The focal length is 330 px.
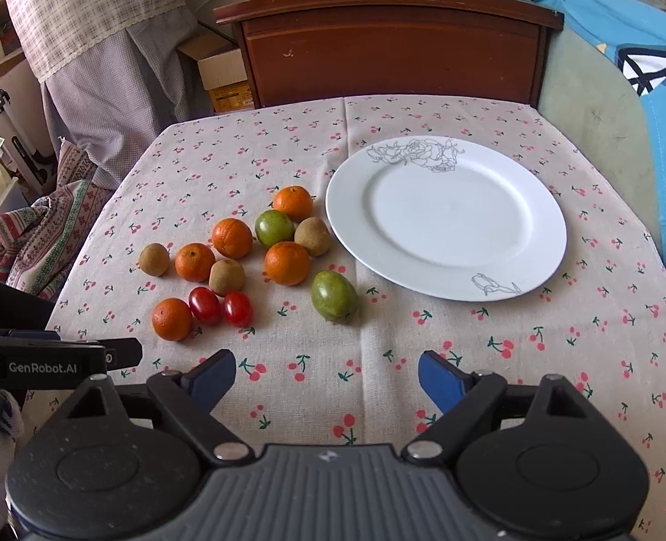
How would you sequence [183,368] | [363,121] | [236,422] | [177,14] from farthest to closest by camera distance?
[177,14] > [363,121] > [183,368] > [236,422]

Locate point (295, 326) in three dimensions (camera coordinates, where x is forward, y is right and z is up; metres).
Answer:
(0.208, -0.024, -0.036)

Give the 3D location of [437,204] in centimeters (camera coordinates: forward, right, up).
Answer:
(26.3, 8.7, 5.5)

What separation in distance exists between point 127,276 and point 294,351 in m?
0.176

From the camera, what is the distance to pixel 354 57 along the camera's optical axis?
39.4cm

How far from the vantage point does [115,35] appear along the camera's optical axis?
38.0 cm

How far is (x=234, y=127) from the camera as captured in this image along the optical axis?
404mm

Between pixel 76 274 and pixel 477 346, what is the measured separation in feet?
1.186

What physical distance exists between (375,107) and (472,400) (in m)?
0.404

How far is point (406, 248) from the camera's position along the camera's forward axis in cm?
23.4

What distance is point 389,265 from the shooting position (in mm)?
214

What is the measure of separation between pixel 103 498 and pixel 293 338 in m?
0.170

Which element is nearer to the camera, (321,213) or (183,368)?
(183,368)

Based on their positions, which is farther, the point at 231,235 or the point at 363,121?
the point at 363,121

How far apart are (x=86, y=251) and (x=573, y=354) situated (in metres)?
0.444

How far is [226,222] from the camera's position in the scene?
9.45 inches

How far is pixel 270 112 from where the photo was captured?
0.416 meters

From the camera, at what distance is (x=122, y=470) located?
0.138 feet

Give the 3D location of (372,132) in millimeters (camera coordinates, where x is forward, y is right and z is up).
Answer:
(344, 45, 154)

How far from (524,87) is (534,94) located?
0.024 metres

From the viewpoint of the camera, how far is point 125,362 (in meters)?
0.164

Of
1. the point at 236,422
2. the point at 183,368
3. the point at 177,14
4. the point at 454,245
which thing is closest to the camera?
the point at 236,422

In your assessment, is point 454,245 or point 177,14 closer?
point 454,245
